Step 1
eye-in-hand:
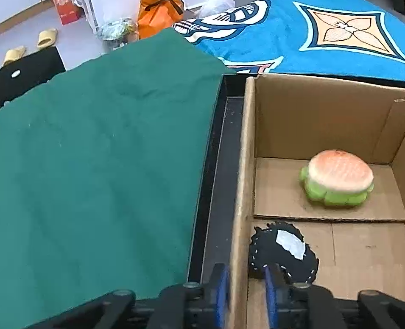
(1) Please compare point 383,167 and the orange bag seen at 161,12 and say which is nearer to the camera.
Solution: point 383,167
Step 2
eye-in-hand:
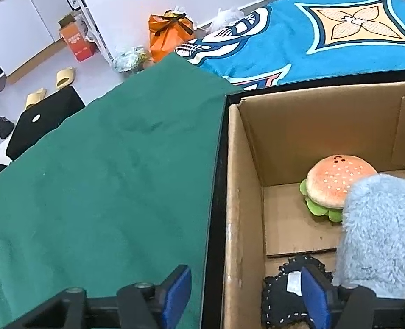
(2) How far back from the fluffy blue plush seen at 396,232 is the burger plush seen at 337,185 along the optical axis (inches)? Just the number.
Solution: 2.9
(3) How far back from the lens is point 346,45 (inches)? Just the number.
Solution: 15.8
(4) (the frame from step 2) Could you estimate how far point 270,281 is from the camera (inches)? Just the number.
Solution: 7.6
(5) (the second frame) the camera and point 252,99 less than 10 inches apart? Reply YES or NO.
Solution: YES
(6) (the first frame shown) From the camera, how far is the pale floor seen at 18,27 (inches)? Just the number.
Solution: 76.5
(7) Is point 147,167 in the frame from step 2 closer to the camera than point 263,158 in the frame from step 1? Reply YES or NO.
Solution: NO
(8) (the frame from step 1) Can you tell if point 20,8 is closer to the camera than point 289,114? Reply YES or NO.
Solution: NO
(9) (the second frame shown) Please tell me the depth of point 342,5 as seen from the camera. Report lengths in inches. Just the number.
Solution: 18.9
